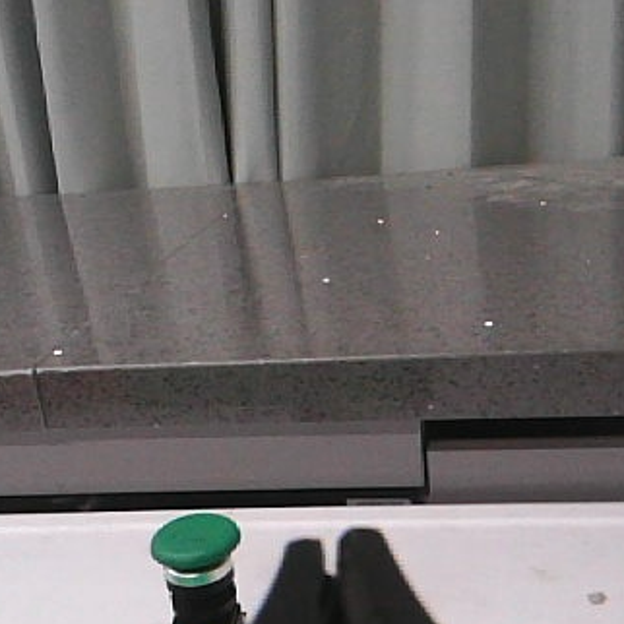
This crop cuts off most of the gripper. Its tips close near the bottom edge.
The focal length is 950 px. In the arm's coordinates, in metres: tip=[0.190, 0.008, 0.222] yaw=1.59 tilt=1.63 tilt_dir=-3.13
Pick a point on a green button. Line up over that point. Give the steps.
Green button: at (190, 543)
Where the gripper would land: below the image
Error right in the image: about -0.073 m
Error up in the image: about 0.257 m
Image right, in the arm's axes = (cos(yaw), sin(yaw)) = (cos(1.59), sin(1.59)) = (-0.019, 1.000)
Image up, in the arm's axes = (-sin(yaw), cos(yaw)) = (-1.000, -0.019)
Move = error right * image right + error up * image up = -0.073 * (-0.019, 1.000) + 0.257 * (-1.000, -0.019) = (-0.256, -0.078) m
Target = tip + move = (0.190, 0.008) + (-0.256, -0.078) = (-0.066, -0.070) m
Length of the move = sqrt((-0.256)^2 + (-0.078)^2) = 0.268 m
Lined up to begin with (within 0.02 m)? 0.268 >= 0.02, so no
